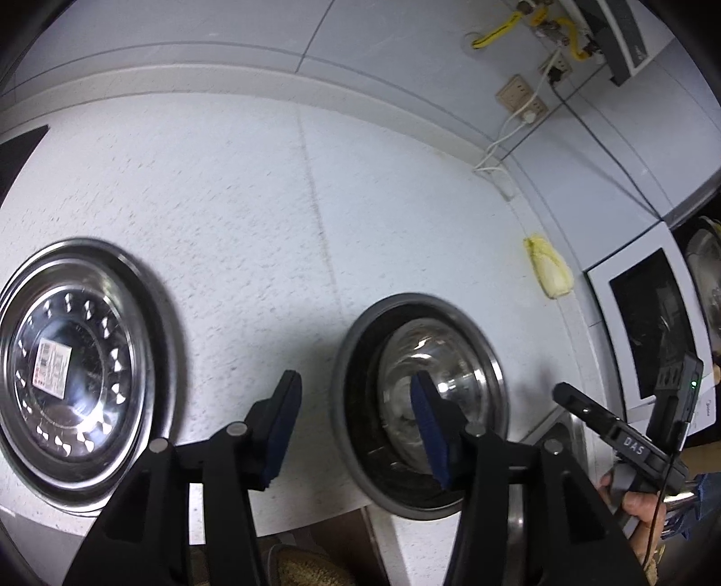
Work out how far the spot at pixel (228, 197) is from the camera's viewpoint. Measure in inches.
9.4
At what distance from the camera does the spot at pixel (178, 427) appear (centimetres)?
14.5
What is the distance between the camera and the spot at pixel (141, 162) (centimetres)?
20.3
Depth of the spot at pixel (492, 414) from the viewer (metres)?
0.225
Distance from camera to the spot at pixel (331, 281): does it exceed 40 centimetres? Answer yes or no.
No.
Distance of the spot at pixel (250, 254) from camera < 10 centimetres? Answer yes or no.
No.
